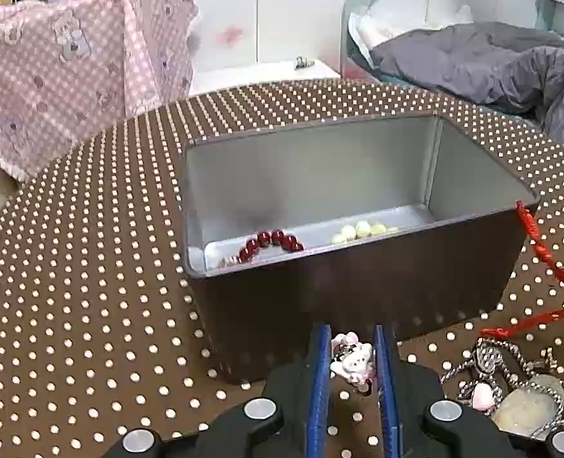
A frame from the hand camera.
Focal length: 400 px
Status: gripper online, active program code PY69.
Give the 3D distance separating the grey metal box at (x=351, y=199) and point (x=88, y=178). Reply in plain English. The segment joining the grey metal box at (x=351, y=199) and point (x=88, y=178) has a length of 21.7 cm.
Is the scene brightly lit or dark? Brightly lit
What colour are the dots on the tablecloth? The dots on the tablecloth are white.
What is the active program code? PY69
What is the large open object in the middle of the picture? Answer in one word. Box
